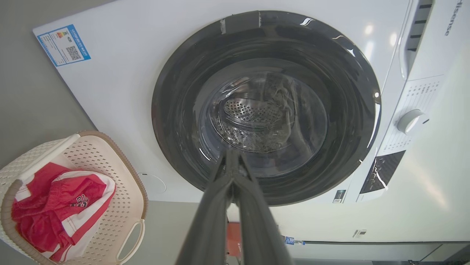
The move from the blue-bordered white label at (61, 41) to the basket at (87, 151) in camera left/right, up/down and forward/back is 0.6 inches right, 9.3 inches down and 2.3 inches forward.
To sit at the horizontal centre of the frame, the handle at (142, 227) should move right.
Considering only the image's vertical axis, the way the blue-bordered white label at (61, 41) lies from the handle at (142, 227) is up.
